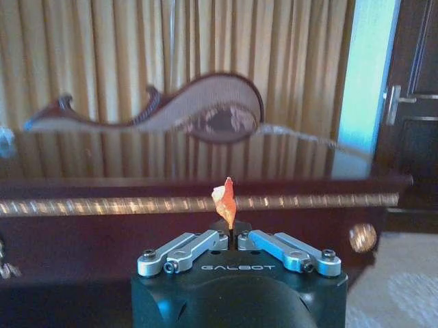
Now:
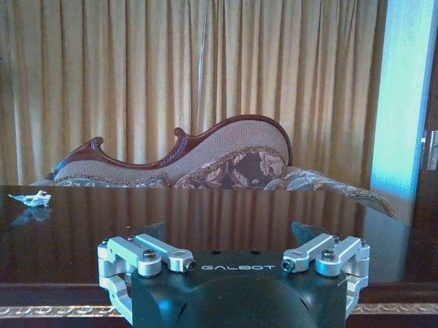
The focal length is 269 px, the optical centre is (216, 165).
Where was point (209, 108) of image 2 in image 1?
[182, 66]
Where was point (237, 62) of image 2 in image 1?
[210, 17]
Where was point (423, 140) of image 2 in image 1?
[384, 96]
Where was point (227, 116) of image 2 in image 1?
[201, 74]
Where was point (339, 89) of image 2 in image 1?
[313, 47]
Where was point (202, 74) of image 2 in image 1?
[174, 30]
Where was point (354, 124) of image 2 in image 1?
[325, 83]
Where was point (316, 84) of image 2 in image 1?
[290, 41]
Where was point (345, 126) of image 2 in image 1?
[317, 85]
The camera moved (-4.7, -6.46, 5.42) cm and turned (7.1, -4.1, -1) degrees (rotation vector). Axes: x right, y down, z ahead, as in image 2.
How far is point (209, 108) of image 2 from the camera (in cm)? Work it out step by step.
Same point in image 1: (182, 66)
Lens distortion: small
With the camera's turn undone = (182, 66) rotated by (-7.1, 4.1, 1) degrees = (204, 102)
Shift in y = 102 - 108 = -6 px, too small to triangulate
Depth ≈ 233.4 cm
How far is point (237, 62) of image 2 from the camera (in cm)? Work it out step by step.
Same point in image 1: (210, 17)
Lens distortion: small
With the camera's turn undone = (210, 17) rotated by (-7.1, 4.1, 1) degrees = (231, 58)
Shift in x = 231 - 237 = -6 px, too small to triangulate
Depth ≈ 234.7 cm
